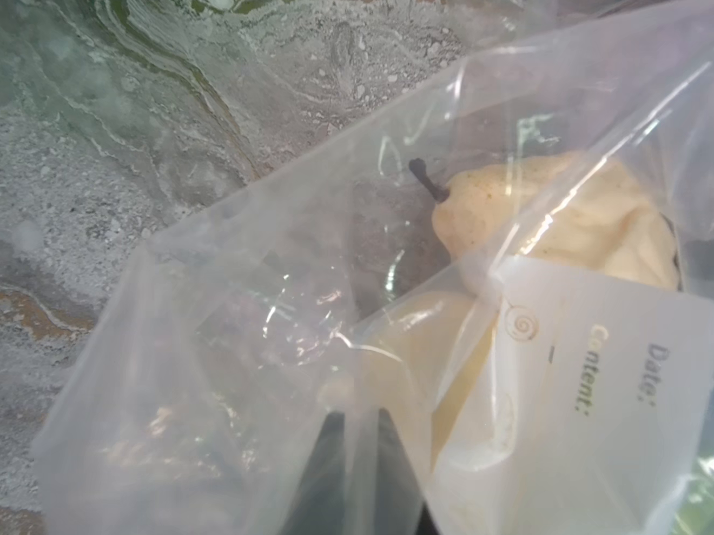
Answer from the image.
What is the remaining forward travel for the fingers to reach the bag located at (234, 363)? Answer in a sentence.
Along where the gripper points, the separation between its tips and the bag located at (234, 363) is 5.5 centimetres.
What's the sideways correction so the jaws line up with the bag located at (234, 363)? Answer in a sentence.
The side-to-side move that centers the gripper on the bag located at (234, 363) is 5.5 centimetres left.
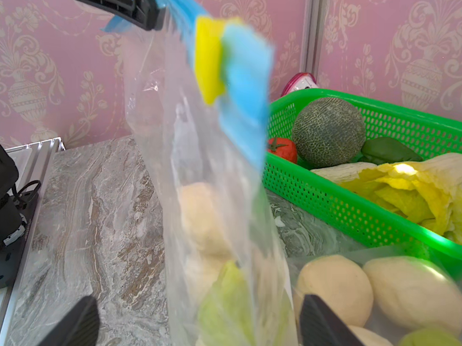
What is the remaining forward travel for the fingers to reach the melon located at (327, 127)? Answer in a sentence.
Along where the gripper points, the separation between its tips and the melon located at (327, 127) is 37.1 centimetres.
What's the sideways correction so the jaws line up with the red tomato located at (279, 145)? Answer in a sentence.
The side-to-side move that centers the gripper on the red tomato located at (279, 145) is 14.0 centimetres right.
